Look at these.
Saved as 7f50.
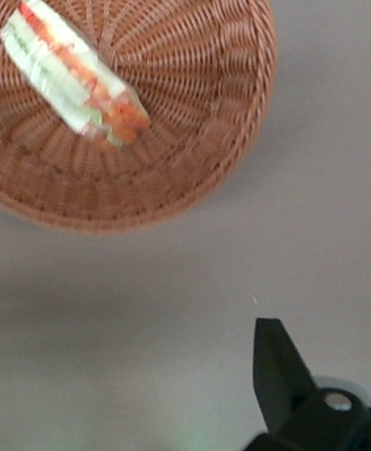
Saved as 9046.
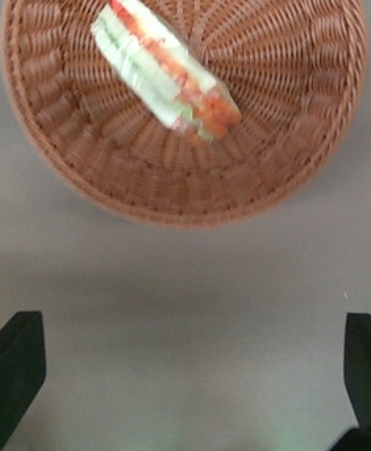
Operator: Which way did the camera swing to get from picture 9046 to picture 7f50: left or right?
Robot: Right
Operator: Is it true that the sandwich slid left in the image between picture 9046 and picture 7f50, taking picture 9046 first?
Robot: Yes
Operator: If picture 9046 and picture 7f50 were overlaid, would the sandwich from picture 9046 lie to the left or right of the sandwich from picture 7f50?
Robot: Right
